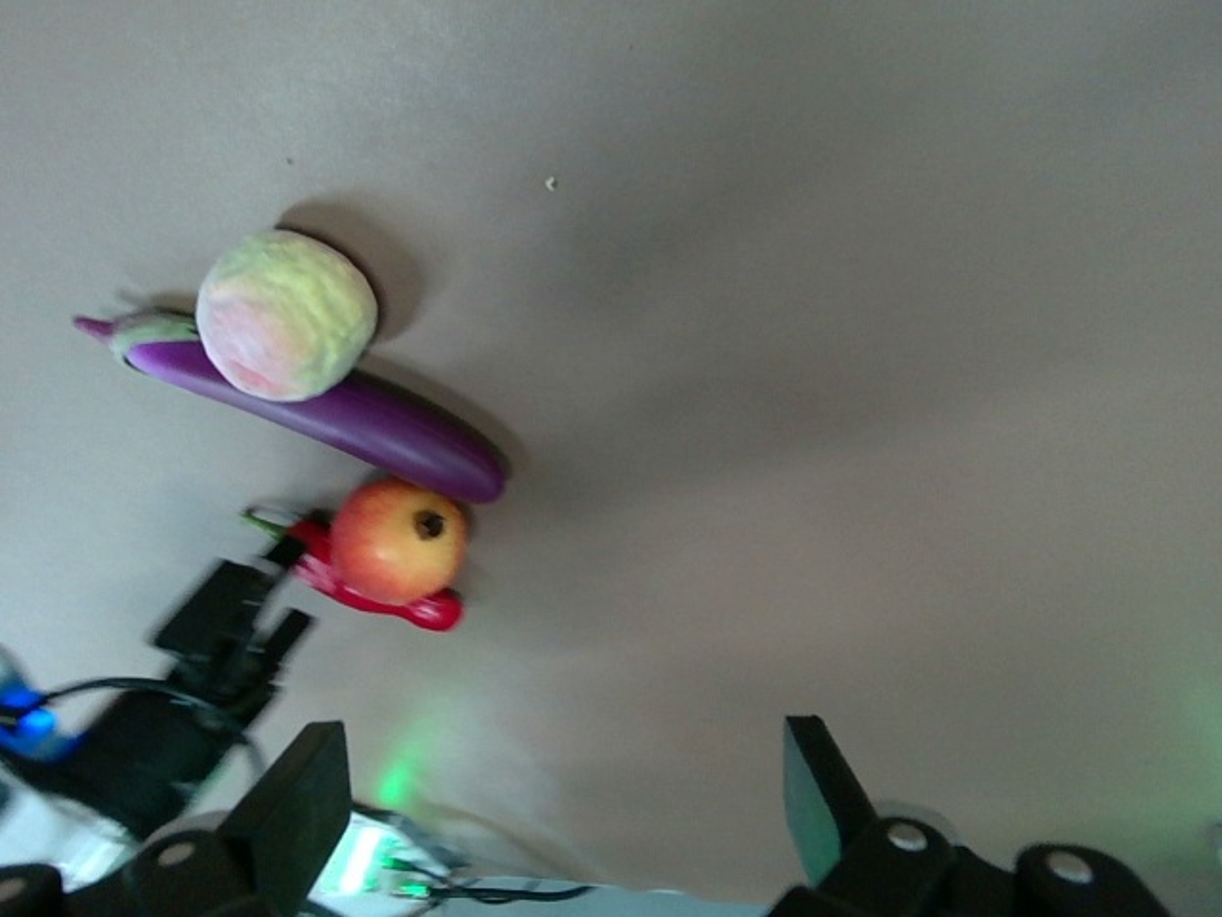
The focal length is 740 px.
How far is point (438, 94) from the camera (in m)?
0.290
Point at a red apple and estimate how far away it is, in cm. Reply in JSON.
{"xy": [396, 533], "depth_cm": 41.9}
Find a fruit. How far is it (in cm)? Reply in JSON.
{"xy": [287, 310], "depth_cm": 32.5}
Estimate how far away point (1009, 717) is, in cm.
47.0
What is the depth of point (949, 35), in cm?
23.2
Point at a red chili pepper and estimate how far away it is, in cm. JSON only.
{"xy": [434, 612], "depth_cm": 52.3}
